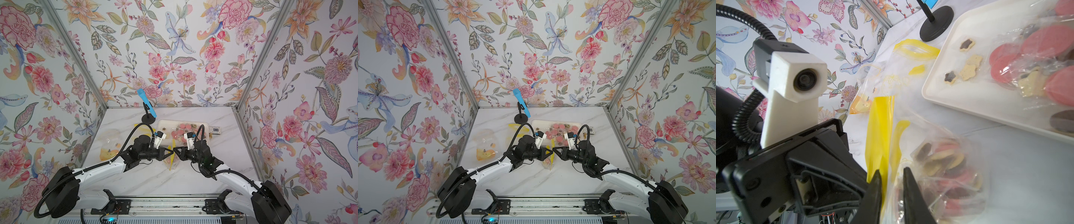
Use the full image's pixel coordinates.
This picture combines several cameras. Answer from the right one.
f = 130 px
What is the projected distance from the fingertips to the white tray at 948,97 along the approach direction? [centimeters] 18.9 centimeters.
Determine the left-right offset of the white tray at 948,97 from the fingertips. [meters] 0.122 meters right.
